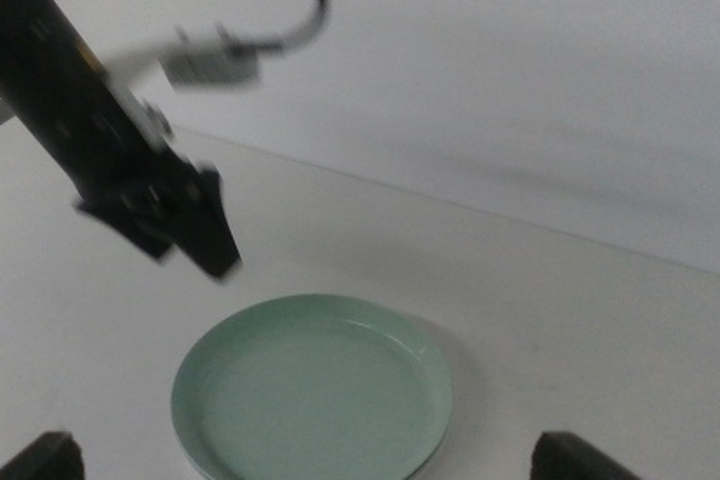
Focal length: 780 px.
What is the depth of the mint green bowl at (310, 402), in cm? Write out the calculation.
Actual size ≈ 18.6 cm
Edge pixels: (173, 404), (451, 404)
Apparent size = 451 - 173 = 278 px
Distance = focal length · actual size / apparent size = 780 · 18.6 / 278 = 52.2 cm
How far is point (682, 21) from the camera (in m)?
0.525
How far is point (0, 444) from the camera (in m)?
0.549
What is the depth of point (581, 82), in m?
0.586
